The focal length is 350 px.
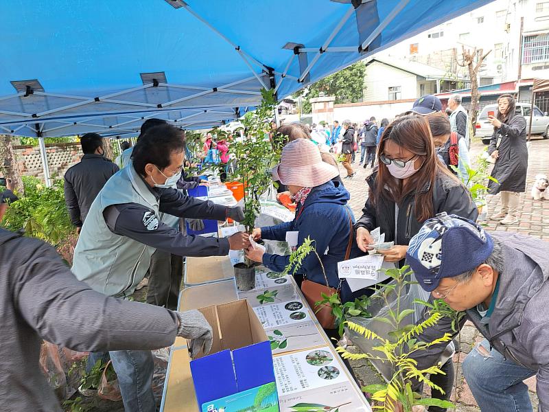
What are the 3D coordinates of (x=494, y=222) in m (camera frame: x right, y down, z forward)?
(3.28, 0.25, 5.29)

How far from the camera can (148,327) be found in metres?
0.96

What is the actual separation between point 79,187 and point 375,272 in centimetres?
351

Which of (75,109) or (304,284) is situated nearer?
(304,284)

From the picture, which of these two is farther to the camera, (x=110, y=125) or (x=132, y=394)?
(x=110, y=125)

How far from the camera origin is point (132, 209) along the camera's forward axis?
174 cm

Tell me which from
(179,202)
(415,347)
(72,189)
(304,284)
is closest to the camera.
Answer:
(415,347)

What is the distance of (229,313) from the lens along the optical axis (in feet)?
4.53

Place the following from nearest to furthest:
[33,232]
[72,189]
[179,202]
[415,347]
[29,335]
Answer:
1. [29,335]
2. [415,347]
3. [179,202]
4. [33,232]
5. [72,189]

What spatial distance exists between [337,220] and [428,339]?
2.27ft

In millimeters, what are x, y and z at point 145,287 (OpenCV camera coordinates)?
(-1542, 974, 4250)

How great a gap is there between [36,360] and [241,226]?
191cm

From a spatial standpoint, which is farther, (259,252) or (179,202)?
(179,202)

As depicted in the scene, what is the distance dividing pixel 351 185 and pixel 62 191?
6687 millimetres

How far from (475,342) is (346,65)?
90.8 inches

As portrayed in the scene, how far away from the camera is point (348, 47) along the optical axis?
88.8 inches

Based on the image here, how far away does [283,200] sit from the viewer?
121 inches

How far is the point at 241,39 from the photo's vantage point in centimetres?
269

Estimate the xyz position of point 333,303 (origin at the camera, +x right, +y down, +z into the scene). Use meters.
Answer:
(0.27, 0.44, 1.62)

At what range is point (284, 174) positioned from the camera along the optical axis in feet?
6.54

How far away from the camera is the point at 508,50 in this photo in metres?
30.5

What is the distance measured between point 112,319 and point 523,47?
117ft

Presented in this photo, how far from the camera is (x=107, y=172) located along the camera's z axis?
12.9 ft
